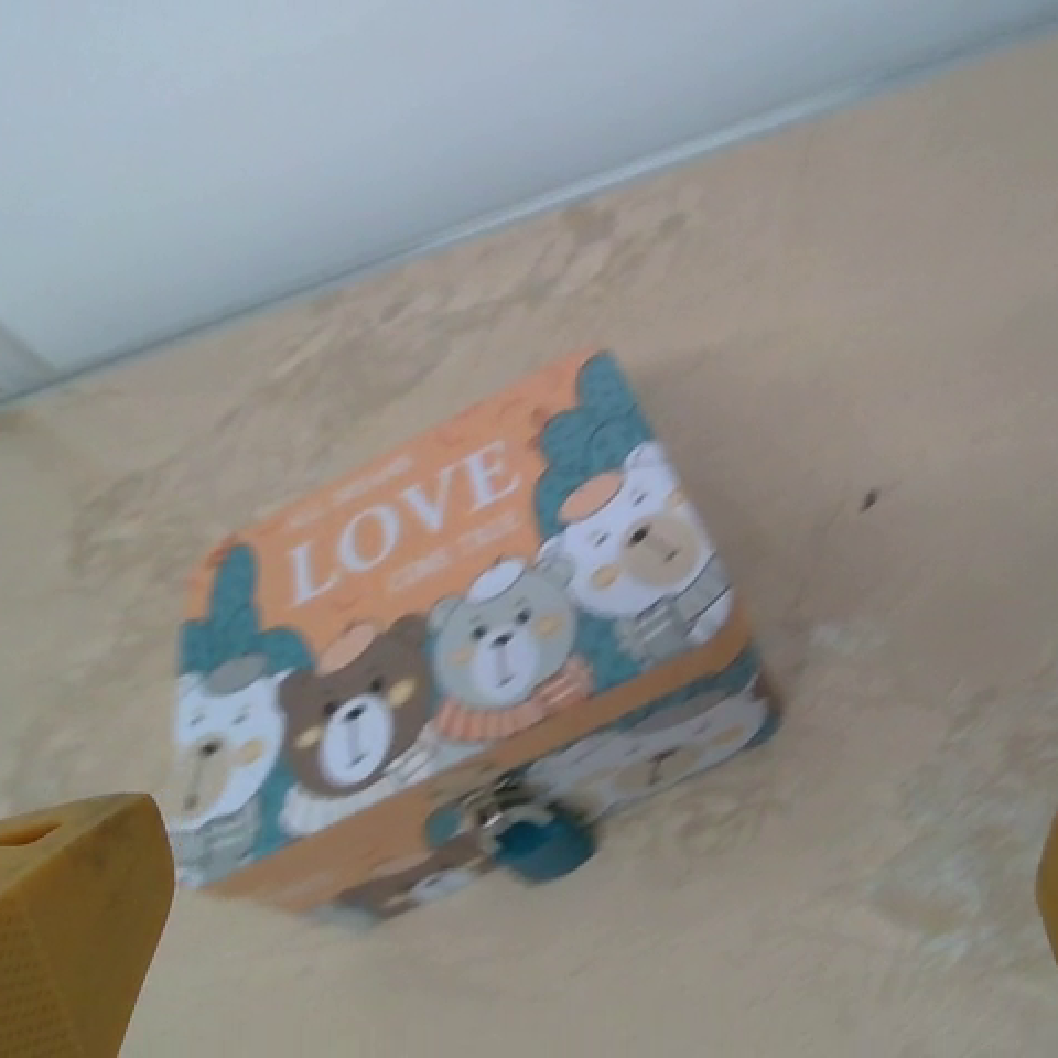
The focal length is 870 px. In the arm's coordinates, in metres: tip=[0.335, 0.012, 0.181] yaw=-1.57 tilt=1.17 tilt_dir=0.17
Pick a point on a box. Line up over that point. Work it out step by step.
Box: pixel (497, 605)
Going straight down, the gripper lands at: (851, 1048)
Offset right in the image ≈ -0.070 m
Offset up in the image ≈ 0.104 m
Image right, in the arm's axes = (cos(yaw), sin(yaw)) = (cos(-1.57), sin(-1.57)) = (0.001, -1.000)
Image up, in the arm's axes = (-sin(yaw), cos(yaw)) = (1.000, 0.001)
Move = offset right · image right + offset up · image up = -0.070 · (0.001, -1.000) + 0.104 · (1.000, 0.001) = (0.104, 0.070) m
Target = tip + move = (0.335, 0.012) + (0.104, 0.070) = (0.439, 0.082) m
Distance to move = √(0.104² + 0.070²) = 0.125 m
Lined up to begin with (within 0.02 m)? 0.125 ≥ 0.02, so no
